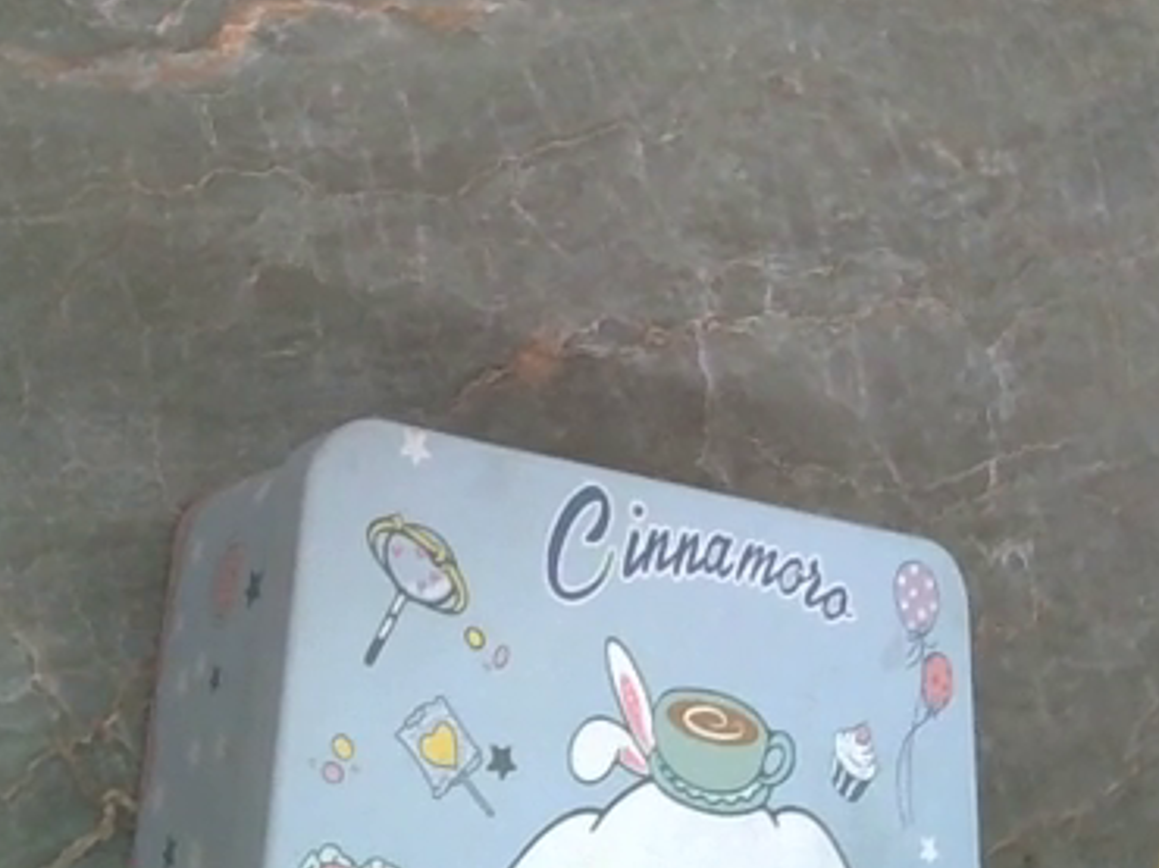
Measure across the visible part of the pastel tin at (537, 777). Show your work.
Physical size ≈ 18.1 cm
Opposite edges: (145, 774), (972, 782)
Size in the image = √((972 − 145)² + (782 − 774)²) = 827 px
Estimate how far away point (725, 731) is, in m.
0.24
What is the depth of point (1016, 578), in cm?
43.2
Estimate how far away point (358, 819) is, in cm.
19.7
